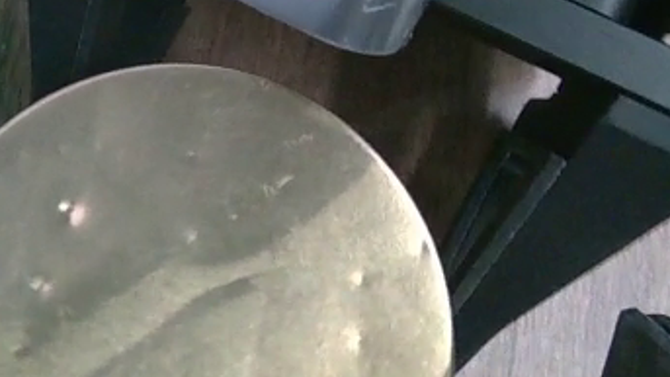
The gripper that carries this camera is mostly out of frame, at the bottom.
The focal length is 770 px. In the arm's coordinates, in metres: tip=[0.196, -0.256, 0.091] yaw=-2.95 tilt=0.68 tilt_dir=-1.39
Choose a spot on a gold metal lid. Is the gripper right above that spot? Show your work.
Gold metal lid: at (172, 335)
Spot straight below the gripper: (252, 354)
Gap right in the image ≈ -0.012 m
Gap up in the image ≈ 0.003 m
Image right, in the arm's axes = (cos(yaw), sin(yaw)) = (cos(-2.95), sin(-2.95)) = (-0.982, -0.190)
Image up, in the arm's axes = (-sin(yaw), cos(yaw)) = (0.190, -0.982)
Move = gap right · image right + gap up · image up = -0.012 · (-0.982, -0.190) + 0.003 · (0.190, -0.982) = (0.012, -0.001) m
Goal = tip + move = (0.196, -0.256) + (0.012, -0.001) = (0.208, -0.257) m
Distance to move = √(0.012² + (-0.001)²) = 0.012 m
Lined up (within 0.02 m)? 0.012 < 0.02, so yes
